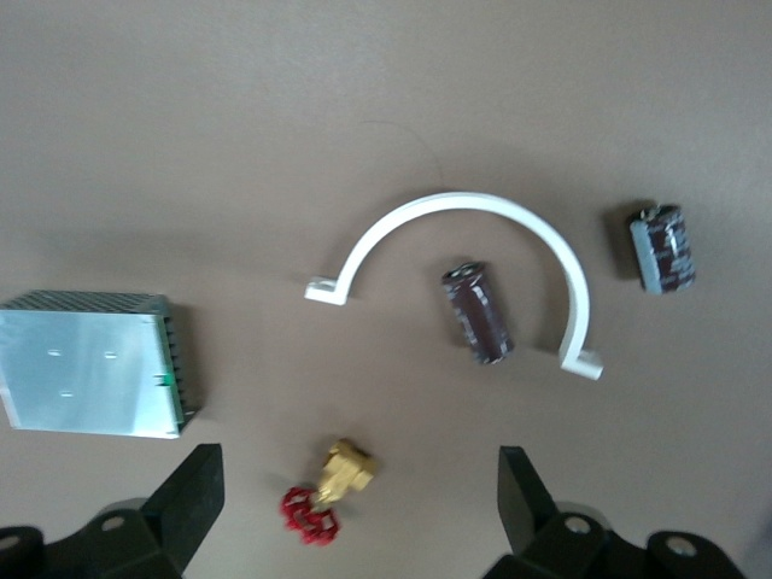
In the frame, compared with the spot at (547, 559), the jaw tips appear higher.
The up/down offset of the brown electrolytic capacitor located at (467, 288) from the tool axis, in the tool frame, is 0.054 metres up.
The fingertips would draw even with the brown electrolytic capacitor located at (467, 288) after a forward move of 0.136 metres.
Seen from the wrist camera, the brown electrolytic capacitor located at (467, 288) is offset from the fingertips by 0.059 metres right.
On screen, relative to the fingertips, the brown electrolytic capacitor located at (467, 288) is higher.
